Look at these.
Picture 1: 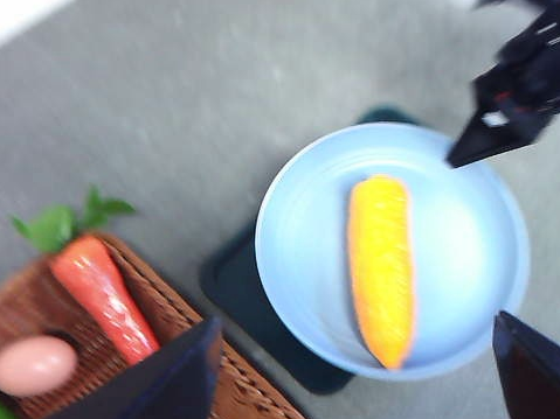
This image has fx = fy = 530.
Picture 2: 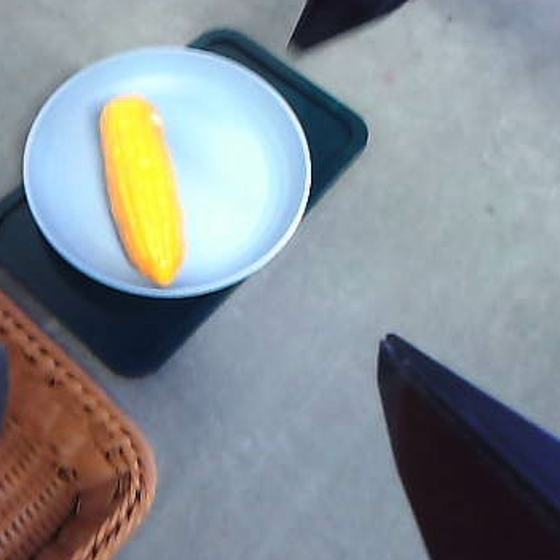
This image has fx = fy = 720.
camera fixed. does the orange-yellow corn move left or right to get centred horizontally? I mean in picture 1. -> left
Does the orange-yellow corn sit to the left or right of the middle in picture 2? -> left
